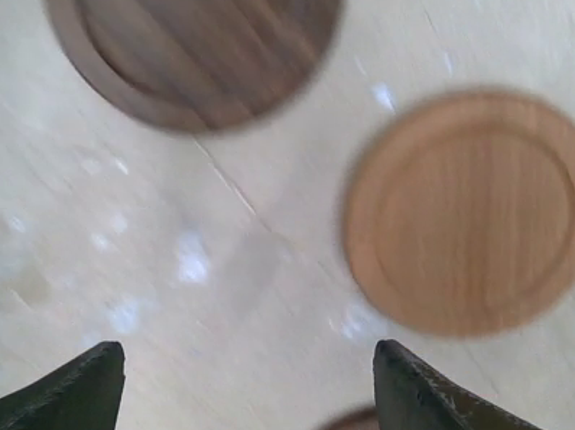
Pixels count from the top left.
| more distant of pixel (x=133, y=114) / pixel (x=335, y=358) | pixel (x=335, y=358) |
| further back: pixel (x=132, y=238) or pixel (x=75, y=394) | pixel (x=132, y=238) |
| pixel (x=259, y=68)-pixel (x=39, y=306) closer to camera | pixel (x=259, y=68) |
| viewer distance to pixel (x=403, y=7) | 180 mm |
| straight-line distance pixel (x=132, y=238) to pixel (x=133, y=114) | 45 mm |
